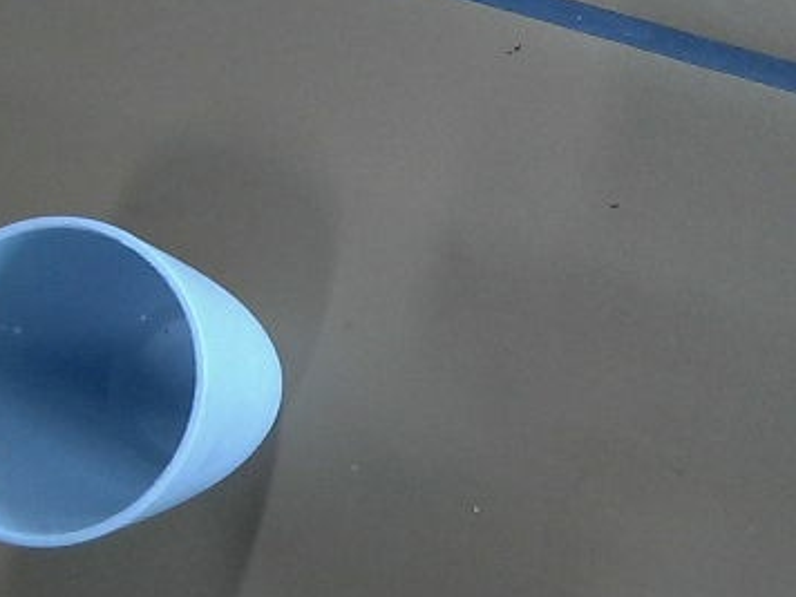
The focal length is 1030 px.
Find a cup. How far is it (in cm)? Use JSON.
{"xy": [88, 381], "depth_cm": 33.1}
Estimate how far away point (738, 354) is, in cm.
33.8
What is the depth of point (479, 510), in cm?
33.9
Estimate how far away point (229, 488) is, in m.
0.345
